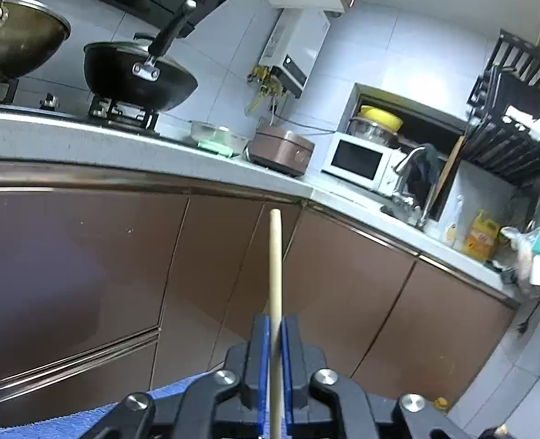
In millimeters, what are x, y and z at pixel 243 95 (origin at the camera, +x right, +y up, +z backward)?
(-139, 652, -1379)

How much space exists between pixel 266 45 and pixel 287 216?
97.8cm

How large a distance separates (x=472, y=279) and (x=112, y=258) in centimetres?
103.6

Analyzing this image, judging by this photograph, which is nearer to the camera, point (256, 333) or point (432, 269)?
point (256, 333)

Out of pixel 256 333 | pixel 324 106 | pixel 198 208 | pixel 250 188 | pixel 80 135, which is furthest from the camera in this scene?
pixel 324 106

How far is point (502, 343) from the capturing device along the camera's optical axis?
68.5 centimetres

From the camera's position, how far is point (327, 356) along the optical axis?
3.358 feet

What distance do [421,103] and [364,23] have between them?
689 mm

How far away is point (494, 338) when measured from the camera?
0.72m

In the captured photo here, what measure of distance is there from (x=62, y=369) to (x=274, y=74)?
1453 mm

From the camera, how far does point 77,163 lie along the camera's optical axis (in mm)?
296

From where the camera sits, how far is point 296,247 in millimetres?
1086

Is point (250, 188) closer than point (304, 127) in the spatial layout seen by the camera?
Yes

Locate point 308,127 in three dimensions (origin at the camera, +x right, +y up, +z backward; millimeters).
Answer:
(227, 558, -1649)

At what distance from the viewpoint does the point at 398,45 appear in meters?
1.39

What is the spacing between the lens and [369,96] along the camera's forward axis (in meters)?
1.61

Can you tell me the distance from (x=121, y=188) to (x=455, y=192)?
1.50 m

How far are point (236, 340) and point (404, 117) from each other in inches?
62.12

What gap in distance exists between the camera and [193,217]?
555 mm

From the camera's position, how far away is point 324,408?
2.57 inches

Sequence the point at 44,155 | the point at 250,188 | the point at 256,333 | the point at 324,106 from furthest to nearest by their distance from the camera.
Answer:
the point at 324,106, the point at 250,188, the point at 44,155, the point at 256,333

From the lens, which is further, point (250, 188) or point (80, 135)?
point (250, 188)

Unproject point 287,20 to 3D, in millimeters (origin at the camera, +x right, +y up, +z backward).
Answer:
(88, 1071, -1241)
